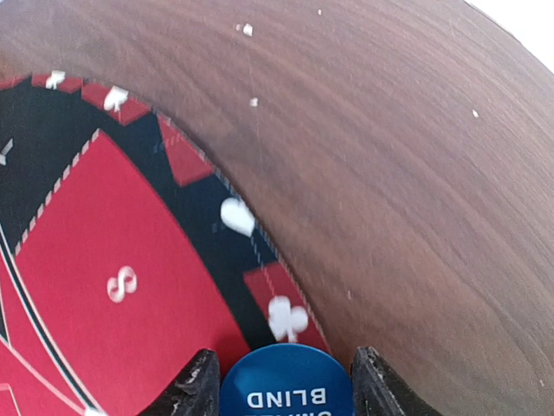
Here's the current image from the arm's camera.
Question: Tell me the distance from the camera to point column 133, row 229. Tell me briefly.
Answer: 0.108 m from the camera.

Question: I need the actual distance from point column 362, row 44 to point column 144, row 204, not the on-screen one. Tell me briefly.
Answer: 0.141 m

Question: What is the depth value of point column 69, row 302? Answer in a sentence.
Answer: Its depth is about 0.096 m.

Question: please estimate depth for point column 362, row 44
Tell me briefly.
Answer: Roughly 0.147 m from the viewpoint.

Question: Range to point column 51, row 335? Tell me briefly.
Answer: Depth: 0.091 m.

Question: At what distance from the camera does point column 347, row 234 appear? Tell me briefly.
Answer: Roughly 0.113 m.

